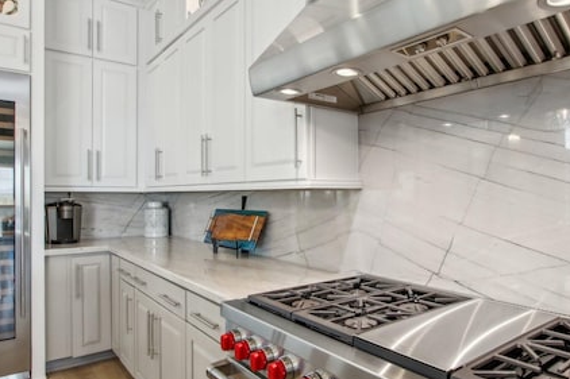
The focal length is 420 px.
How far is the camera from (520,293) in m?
1.18

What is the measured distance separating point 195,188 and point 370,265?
1265mm

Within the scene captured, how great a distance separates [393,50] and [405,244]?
2.68 ft

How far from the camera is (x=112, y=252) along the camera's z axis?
3060 mm

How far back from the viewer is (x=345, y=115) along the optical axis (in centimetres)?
175

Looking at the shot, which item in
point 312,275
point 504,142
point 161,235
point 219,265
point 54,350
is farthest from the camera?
point 161,235

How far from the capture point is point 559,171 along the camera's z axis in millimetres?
1095

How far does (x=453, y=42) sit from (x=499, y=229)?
0.62m

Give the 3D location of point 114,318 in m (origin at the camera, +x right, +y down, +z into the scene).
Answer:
(-1.14, 0.88, 3.05)

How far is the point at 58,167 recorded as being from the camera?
10.7 feet

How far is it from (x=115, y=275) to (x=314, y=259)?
63.6 inches

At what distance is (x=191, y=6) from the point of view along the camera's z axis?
2.68 m

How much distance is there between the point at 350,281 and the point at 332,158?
0.49 metres

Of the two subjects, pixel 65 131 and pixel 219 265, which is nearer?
pixel 219 265

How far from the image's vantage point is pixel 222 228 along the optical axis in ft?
8.44

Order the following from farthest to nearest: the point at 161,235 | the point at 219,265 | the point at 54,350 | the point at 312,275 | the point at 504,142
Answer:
the point at 161,235, the point at 54,350, the point at 219,265, the point at 312,275, the point at 504,142

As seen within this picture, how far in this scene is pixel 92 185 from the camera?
337 centimetres

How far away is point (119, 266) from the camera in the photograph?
9.55ft

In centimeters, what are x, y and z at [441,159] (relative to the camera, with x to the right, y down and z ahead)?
(55, -10, 143)

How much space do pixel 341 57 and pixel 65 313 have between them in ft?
9.01

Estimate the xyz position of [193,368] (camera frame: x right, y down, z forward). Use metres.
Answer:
(-0.36, 0.73, 1.78)

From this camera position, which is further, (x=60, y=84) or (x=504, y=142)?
(x=60, y=84)

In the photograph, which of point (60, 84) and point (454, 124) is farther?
point (60, 84)
